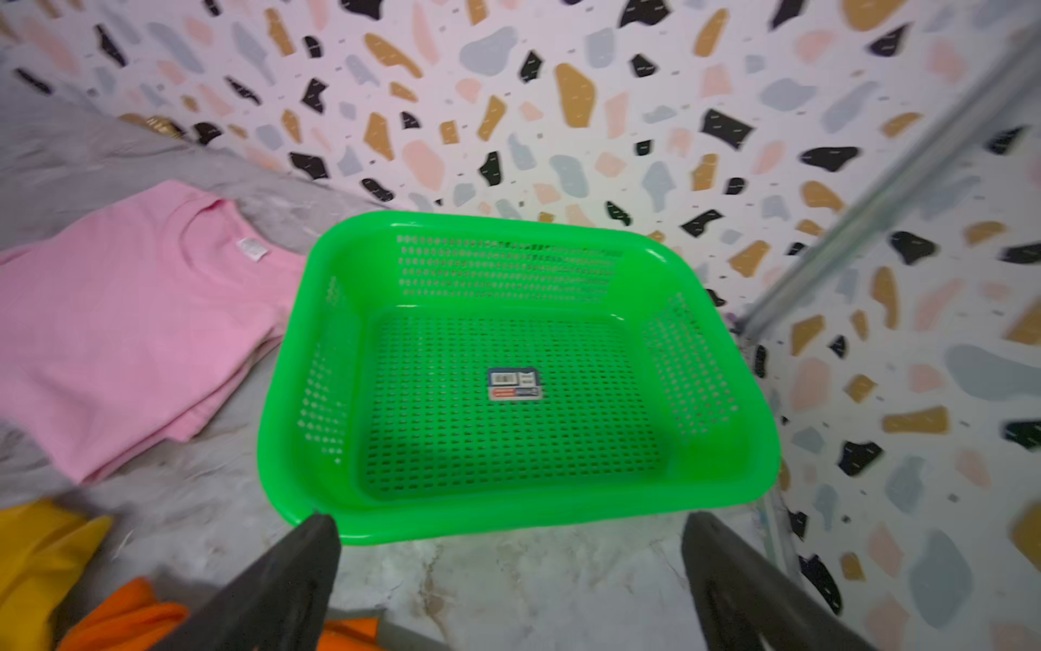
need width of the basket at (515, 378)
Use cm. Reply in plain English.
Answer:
Side to side, the width of the basket at (515, 378) is about 26.0 centimeters.
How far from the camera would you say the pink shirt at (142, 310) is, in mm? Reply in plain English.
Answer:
In this image, the depth of the pink shirt at (142, 310) is roughly 330 millimeters.
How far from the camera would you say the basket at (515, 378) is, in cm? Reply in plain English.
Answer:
The z-distance from the camera to the basket at (515, 378) is 37.9 centimeters.
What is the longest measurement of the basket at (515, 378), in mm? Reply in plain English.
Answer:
Lengthwise, the basket at (515, 378) comes in at around 369 millimeters.
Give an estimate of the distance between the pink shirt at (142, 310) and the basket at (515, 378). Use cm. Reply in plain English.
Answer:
The pink shirt at (142, 310) and the basket at (515, 378) are 34.8 centimeters apart.
